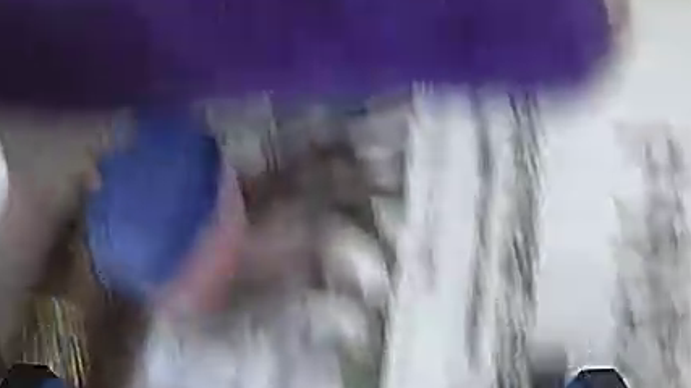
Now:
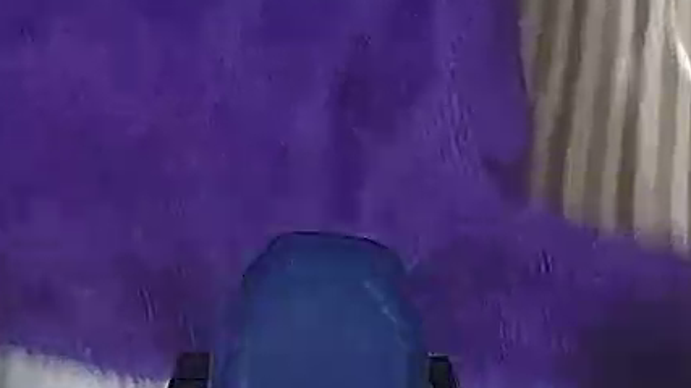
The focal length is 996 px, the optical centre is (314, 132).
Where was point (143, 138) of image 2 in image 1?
out of view
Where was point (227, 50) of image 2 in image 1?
out of view
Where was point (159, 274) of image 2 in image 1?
out of view
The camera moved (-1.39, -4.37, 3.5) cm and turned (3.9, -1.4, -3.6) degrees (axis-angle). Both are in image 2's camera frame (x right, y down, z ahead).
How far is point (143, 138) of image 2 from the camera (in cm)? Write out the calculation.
In image 1: out of view, so can't triangulate
Estimated depth ≈ 23.5 cm
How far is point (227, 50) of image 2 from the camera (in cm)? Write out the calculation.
In image 1: out of view, so can't triangulate
Estimated depth ≈ 24.6 cm
